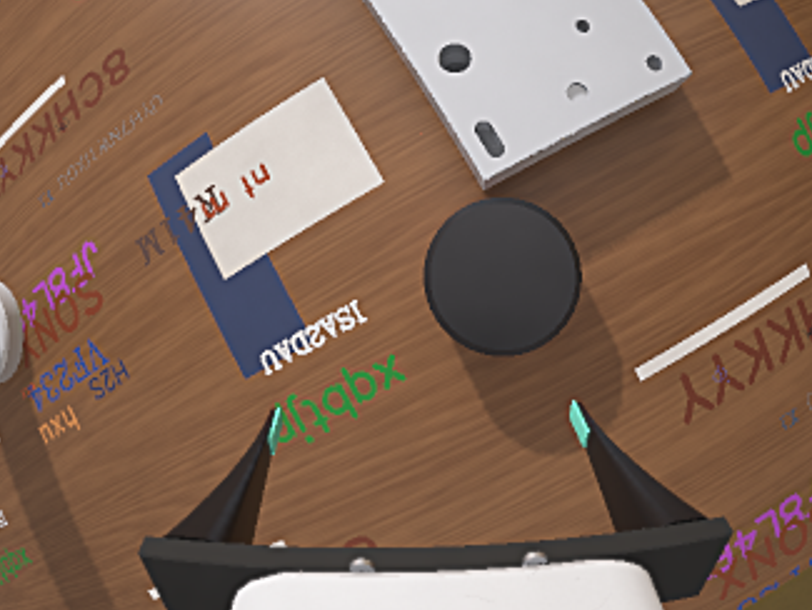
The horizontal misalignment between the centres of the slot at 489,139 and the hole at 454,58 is 52 millimetres.
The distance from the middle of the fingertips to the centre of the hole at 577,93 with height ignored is 162 millimetres.
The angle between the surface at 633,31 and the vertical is 90 deg.
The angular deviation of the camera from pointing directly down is 8 deg.
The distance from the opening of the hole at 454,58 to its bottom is 28 millimetres.
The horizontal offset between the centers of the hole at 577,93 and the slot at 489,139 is 57 millimetres.
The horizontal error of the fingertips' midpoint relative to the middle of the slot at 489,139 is 120 millimetres.
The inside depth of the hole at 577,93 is 3 millimetres.
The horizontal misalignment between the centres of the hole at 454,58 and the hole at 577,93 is 71 millimetres.
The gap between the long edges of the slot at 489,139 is 10 millimetres.
